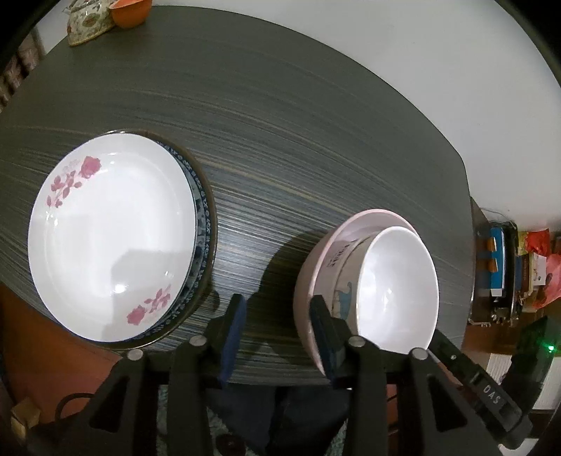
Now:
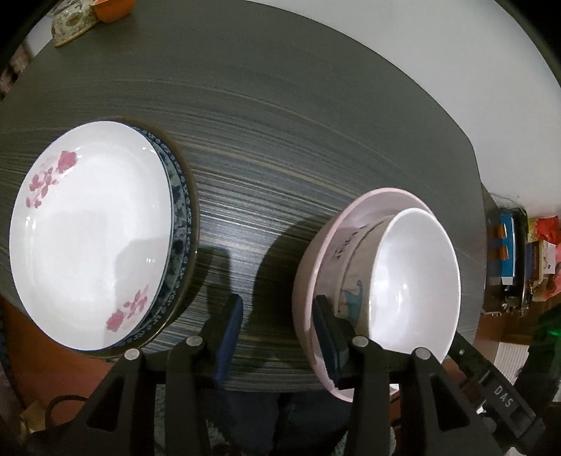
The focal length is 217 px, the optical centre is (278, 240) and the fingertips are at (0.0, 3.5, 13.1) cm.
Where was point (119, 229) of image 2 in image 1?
[140, 233]
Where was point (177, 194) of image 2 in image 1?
[197, 206]
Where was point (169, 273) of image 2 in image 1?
[190, 275]
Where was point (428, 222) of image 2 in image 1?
[410, 238]
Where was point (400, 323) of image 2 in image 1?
[386, 323]
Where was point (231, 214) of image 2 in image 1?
[241, 226]
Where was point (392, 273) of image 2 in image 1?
[378, 279]
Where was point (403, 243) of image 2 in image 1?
[387, 255]
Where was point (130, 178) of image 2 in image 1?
[155, 189]
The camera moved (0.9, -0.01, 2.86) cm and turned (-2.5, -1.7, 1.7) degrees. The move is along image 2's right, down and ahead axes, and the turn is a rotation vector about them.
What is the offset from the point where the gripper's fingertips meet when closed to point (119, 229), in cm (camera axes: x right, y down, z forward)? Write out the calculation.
Match in image 1: (140, 233)
Lens distortion: too large to triangulate
Depth by eye ~ 12.9 cm
Right of the camera ~ -11.8 cm
Down from the camera ~ -0.9 cm
From the fingertips = (right, down, depth) - fingertips = (-11.8, -0.9, 12.9) - (0.0, 3.5, 13.1) = (-11.8, -4.4, -0.2) cm
Between the fingers? no
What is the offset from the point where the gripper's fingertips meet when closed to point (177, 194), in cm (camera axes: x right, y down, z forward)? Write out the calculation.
Match in image 1: (197, 206)
Lens distortion: too large to triangulate
Depth by eye ~ 14.0 cm
Right of the camera ~ -7.2 cm
Down from the camera ~ -3.3 cm
From the fingertips = (right, down, depth) - fingertips = (-7.2, -3.3, 14.0) - (0.0, 3.5, 13.1) = (-7.2, -6.8, 0.9) cm
Between the fingers? no
